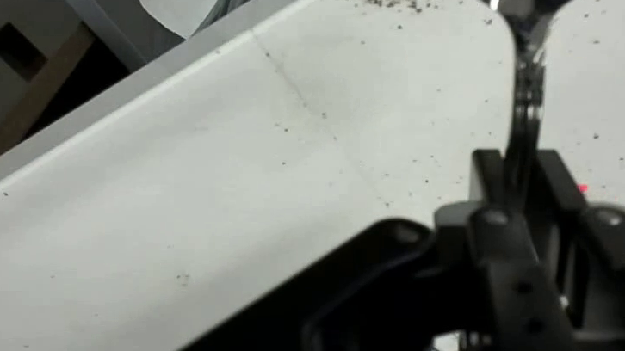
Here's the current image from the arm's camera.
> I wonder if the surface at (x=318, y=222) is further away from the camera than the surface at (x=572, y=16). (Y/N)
Y
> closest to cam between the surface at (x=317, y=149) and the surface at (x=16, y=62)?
surface at (x=317, y=149)
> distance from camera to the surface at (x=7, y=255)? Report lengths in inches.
12.5
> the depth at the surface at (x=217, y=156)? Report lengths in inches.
11.2
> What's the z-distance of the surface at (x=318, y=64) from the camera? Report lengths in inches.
10.1
